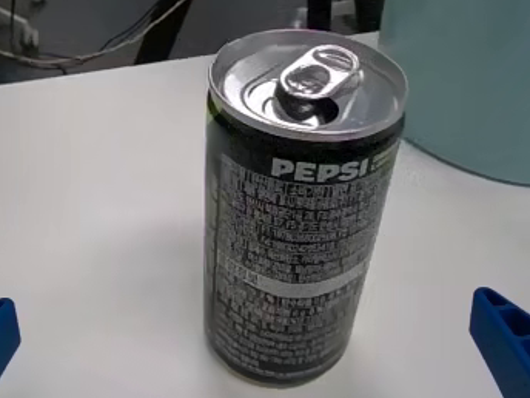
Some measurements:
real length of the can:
4 inches.
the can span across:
2 inches.
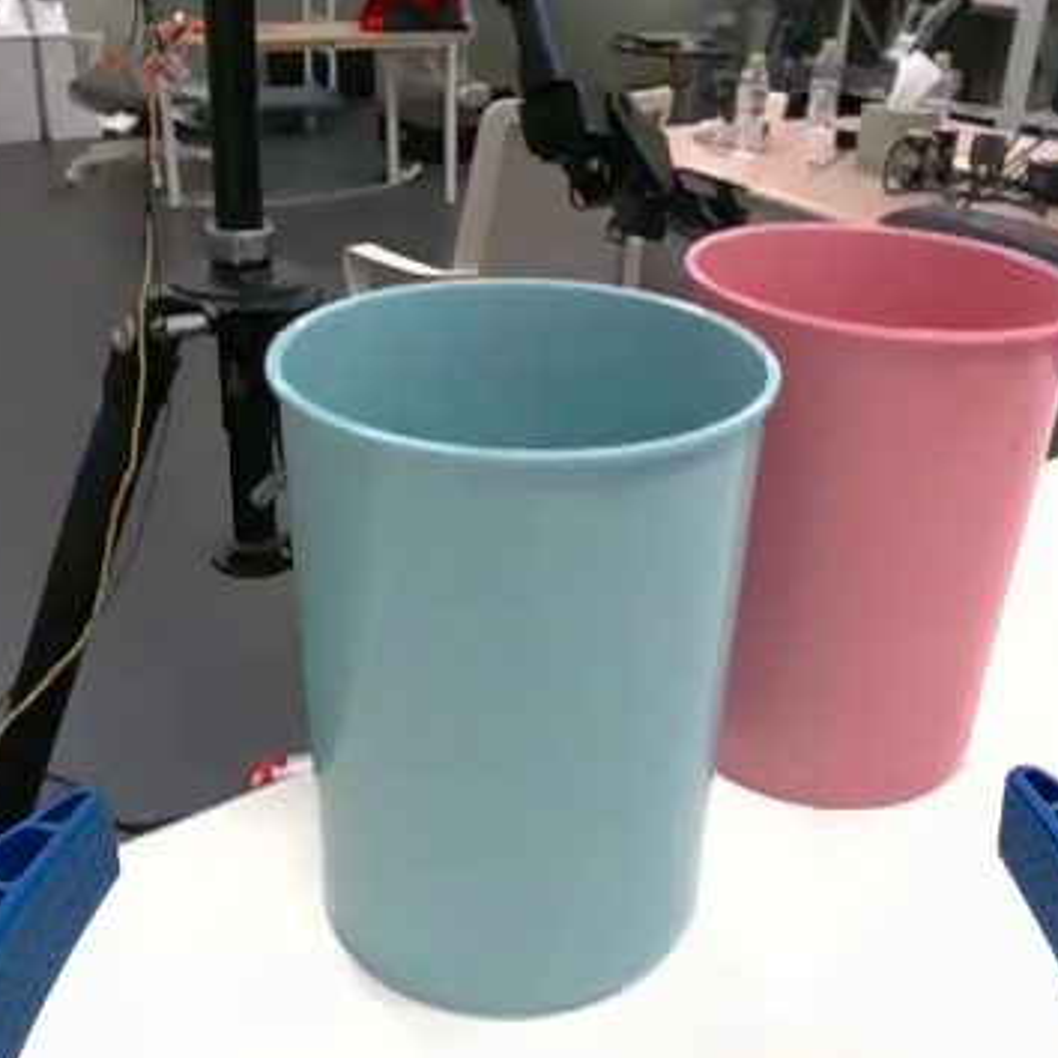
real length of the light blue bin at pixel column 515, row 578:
10 inches.
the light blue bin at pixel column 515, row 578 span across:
5 inches.
